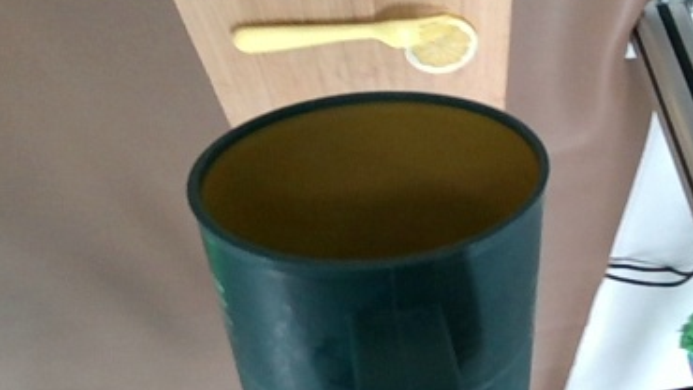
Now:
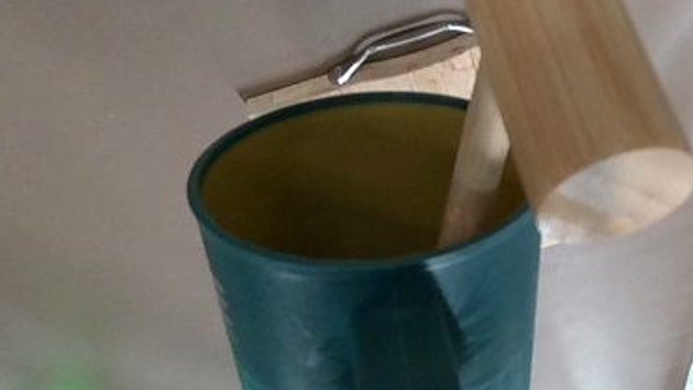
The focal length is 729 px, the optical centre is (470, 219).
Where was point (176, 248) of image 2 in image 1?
[21, 69]
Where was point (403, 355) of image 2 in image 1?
moved
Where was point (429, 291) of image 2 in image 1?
moved
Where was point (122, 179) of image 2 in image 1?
out of view
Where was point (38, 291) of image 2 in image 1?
out of view
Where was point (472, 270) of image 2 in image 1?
moved
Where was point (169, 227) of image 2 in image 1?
[14, 35]
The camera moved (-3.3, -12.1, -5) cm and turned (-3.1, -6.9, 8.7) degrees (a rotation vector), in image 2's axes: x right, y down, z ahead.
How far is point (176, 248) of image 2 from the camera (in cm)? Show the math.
Same point in image 1: (21, 69)
Lens distortion: small
Without the rotation = (21, 69) rotated by (3.1, 6.9, -8.7) degrees = (111, 98)
Shift in y = 98 − 248 = -150 px
Pixels from centre = 98 − 219 = -121 px
Depth = (focal length × move down − pixels from centre × move ahead) / shift = (729 × (-12.1) − (-121) × (-5)) / (-150) = (-8820.9 − 605) / (-150) = -9425.9 / (-150) = 62.8 cm
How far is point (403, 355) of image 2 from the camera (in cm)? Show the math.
Same point in image 1: it moved, so can't triangulate
Depth by eye ≈ 12.7 cm
